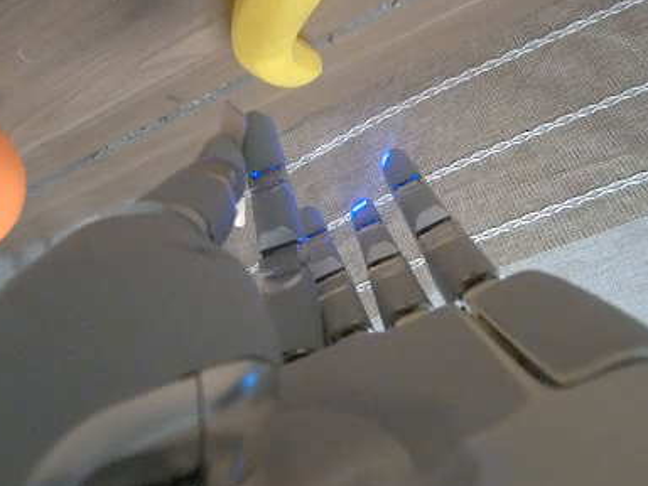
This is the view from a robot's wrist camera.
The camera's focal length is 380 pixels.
[request] Based on this photo, what's the distance between the banana at pixel 280,4 and the point at 216,53? Answer in centimeters. Digits only. Don't guess: give 'unknown' if it isn't shown.
[reply] 9.6
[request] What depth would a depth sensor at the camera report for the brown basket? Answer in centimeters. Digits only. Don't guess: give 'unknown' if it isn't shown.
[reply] unknown
[request] Which of the point at 405,48 and the point at 544,230 is the camera farther from?
[reply] point at 544,230
[request] Check whether the distance from the camera to the point at 2,233 exceeds 50 cm. Return a boolean.
[reply] False
